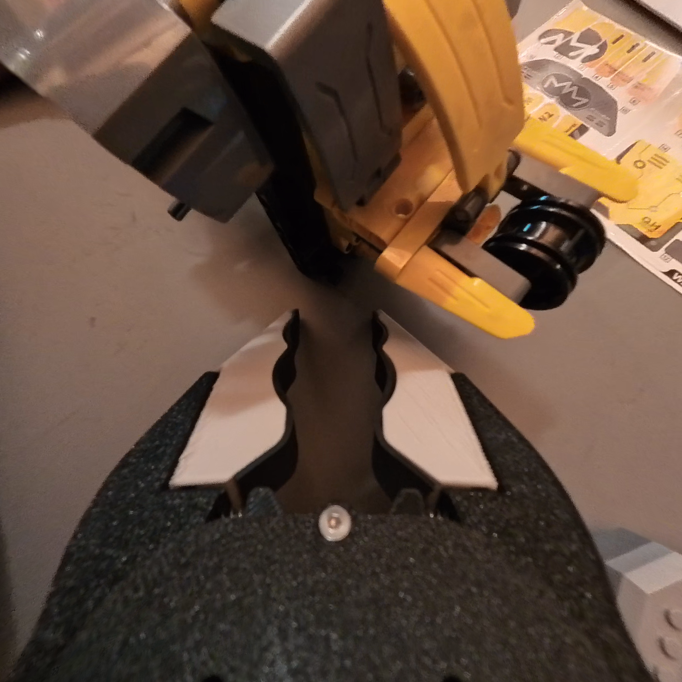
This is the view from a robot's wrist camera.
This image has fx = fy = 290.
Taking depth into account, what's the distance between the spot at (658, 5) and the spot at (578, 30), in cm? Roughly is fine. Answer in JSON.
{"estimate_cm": 5}
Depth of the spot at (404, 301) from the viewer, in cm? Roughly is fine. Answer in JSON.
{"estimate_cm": 16}
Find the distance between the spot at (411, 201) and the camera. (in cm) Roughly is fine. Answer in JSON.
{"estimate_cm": 9}
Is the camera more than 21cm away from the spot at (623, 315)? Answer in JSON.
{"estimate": false}
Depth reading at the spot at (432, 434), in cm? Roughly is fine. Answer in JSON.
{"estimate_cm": 7}
